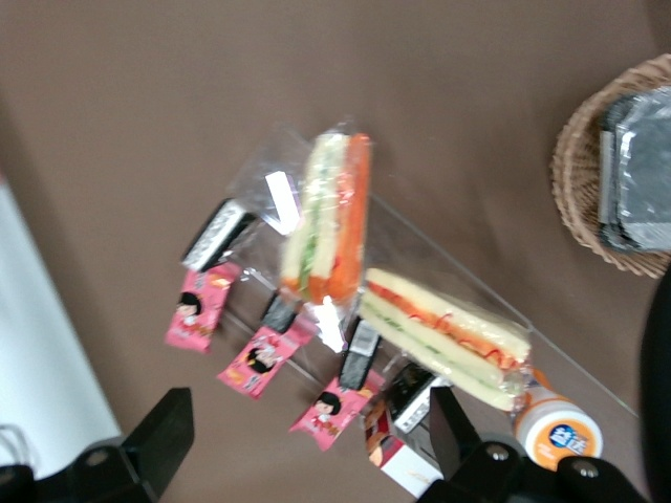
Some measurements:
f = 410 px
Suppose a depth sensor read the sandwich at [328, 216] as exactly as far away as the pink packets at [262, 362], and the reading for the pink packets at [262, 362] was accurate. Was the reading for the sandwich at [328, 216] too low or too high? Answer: too high
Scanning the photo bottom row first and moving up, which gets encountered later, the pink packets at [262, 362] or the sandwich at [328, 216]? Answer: the sandwich
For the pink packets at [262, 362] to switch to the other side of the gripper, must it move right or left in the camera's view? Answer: right
